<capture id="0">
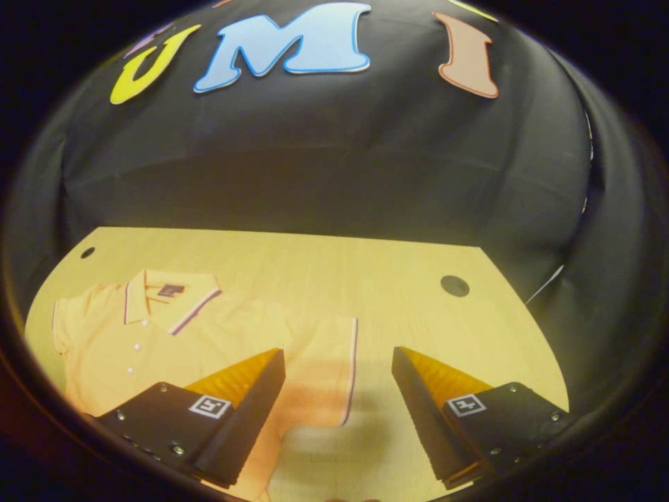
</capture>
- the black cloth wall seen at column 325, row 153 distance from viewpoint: 38.0 centimetres.
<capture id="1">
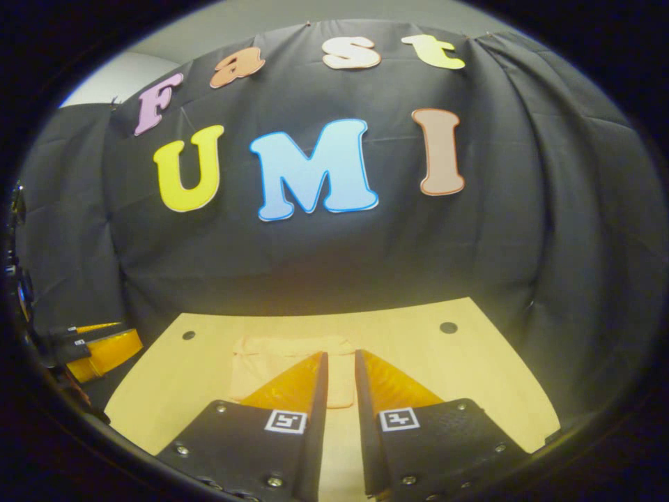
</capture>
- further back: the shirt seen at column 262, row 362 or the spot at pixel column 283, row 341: The spot at pixel column 283, row 341.
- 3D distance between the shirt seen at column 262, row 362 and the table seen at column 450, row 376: 24.4 centimetres.
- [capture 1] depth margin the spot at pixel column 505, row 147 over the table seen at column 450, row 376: 5.3 centimetres.
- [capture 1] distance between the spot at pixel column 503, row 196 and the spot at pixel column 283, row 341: 43.6 centimetres.
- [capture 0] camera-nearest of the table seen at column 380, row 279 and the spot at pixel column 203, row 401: The spot at pixel column 203, row 401.
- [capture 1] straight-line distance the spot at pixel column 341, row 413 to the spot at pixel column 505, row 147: 48.1 centimetres.
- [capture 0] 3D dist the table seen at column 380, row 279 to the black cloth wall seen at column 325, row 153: 27.5 centimetres.
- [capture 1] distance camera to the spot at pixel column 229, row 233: 33.3 centimetres.
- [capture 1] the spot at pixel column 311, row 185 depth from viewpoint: 30.2 centimetres.
